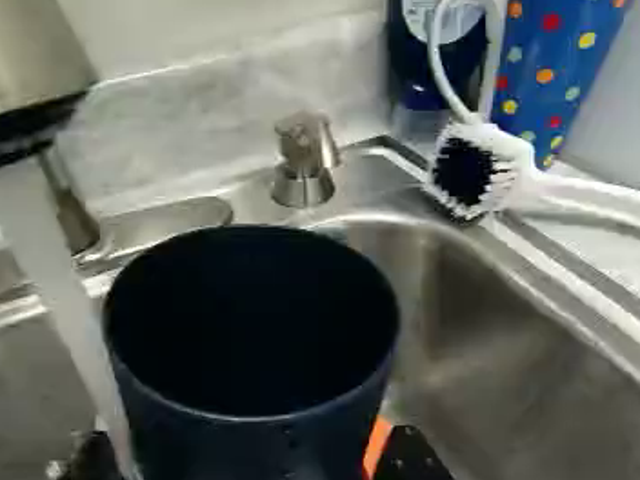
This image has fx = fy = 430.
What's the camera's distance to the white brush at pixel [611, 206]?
The camera is 33.0 cm from the white brush at pixel [611, 206].
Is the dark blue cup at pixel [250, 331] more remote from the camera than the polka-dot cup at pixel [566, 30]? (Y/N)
N
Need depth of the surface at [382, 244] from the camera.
Roughly 36.1 cm from the viewpoint.
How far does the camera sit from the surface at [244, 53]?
Depth: 39.3 cm.
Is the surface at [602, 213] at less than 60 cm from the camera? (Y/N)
Y
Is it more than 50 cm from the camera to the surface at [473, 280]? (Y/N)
N
